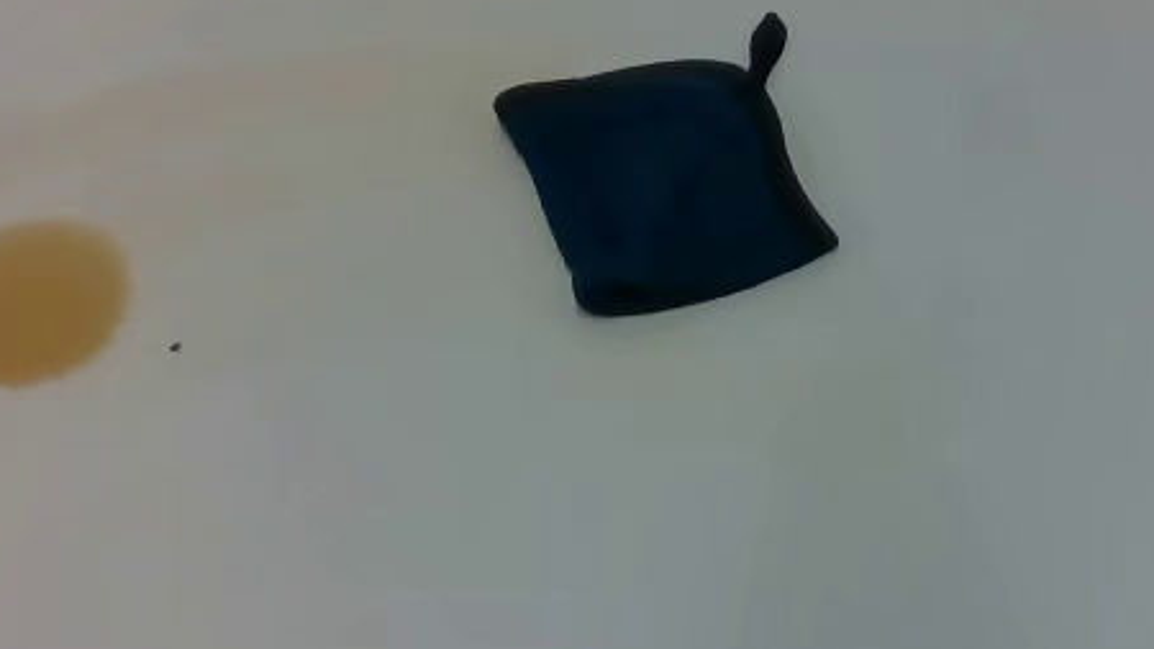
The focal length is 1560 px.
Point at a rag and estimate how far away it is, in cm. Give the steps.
Position in the image: (668, 185)
Opposite edges: (543, 214), (785, 144)
Size in the image = sqrt((785 - 543)^2 + (214 - 144)^2) = 252 px
Physical size ≈ 10.1 cm
Depth = focal length * physical size / size in the image = 1560 * 10.1 / 252 = 62.5 cm
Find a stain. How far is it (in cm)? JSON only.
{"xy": [14, 303], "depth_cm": 59.2}
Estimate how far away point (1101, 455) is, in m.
0.553
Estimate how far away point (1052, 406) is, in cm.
56.5
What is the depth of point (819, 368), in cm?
57.4
